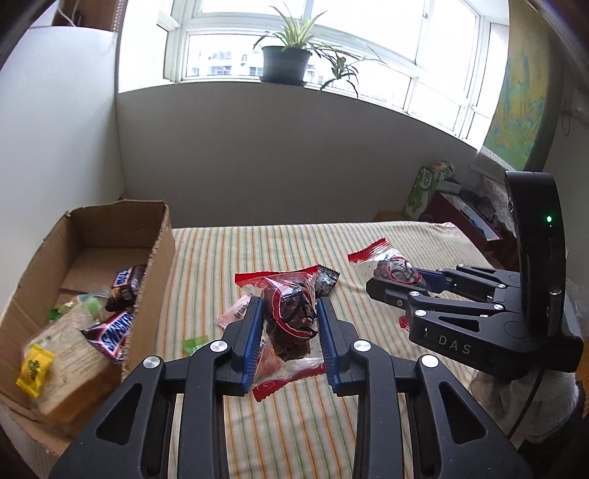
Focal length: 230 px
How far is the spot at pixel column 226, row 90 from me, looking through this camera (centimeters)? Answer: Approximately 48.4cm.
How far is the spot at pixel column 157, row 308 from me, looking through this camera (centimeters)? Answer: Approximately 16.9cm.
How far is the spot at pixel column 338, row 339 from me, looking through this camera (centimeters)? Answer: Approximately 8.0cm.
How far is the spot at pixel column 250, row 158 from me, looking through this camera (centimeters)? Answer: Approximately 63.3cm.
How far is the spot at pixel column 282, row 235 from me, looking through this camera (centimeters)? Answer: Approximately 29.7cm.
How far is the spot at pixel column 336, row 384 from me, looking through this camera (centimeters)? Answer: Approximately 6.4cm.
